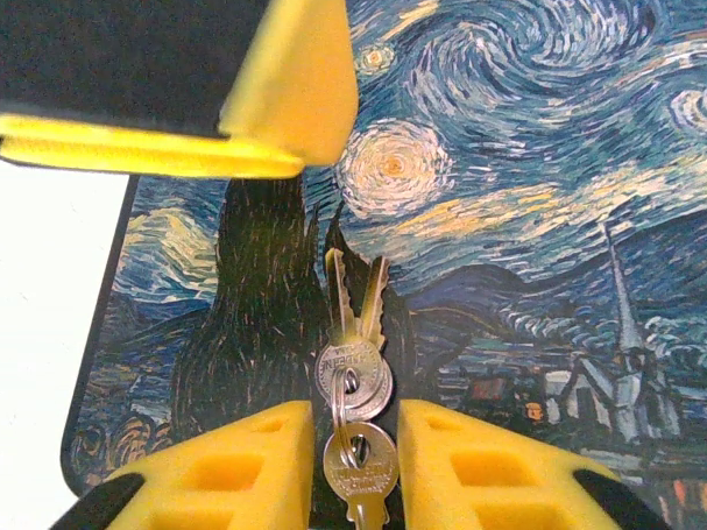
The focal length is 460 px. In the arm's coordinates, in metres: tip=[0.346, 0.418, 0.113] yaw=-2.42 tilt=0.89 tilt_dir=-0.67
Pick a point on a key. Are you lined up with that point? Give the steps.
Key: pixel (365, 486)
Going straight down, the gripper lands at: (365, 427)
Gap right in the picture ≈ 0.000 m
Gap up in the picture ≈ -0.012 m
Picture right, in the arm's axes = (cos(yaw), sin(yaw)) = (cos(-2.42), sin(-2.42)) = (-0.751, -0.661)
Picture up, in the arm's axes = (-sin(yaw), cos(yaw)) = (0.661, -0.751)
Move = gap right · picture right + gap up · picture up = 0.000 · (-0.751, -0.661) + (-0.012) · (0.661, -0.751) = (-0.008, 0.009) m
Goal = tip + move = (0.346, 0.418) + (-0.008, 0.009) = (0.338, 0.427) m
Distance to move = √((-0.008)² + 0.009²) = 0.012 m
Lined up (within 0.02 m)? 0.012 < 0.02, so yes
